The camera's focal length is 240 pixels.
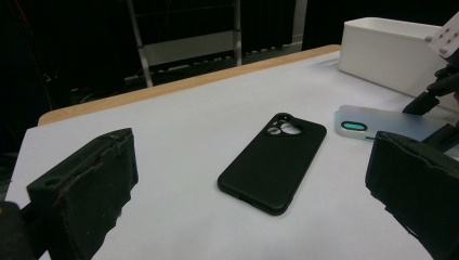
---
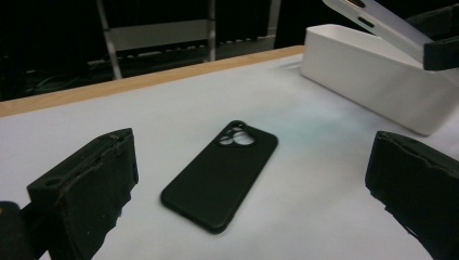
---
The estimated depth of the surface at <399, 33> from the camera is 19.2 centimeters.
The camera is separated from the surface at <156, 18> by 185.5 centimeters.
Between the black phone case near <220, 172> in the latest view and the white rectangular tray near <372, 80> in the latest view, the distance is 30.4 centimeters.
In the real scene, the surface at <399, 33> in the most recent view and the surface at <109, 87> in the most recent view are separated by 46.1 centimeters, point to point.
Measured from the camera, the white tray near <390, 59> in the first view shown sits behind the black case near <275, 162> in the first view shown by 13.9 centimeters.
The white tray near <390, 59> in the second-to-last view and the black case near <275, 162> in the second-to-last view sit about 30.9 centimeters from each other.
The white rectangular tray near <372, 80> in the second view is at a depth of 38.4 centimeters.
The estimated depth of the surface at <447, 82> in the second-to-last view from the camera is 29.4 centimeters.
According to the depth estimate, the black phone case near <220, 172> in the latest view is 26.4 centimeters from the camera.
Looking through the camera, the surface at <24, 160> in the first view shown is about 29.7 centimeters away.
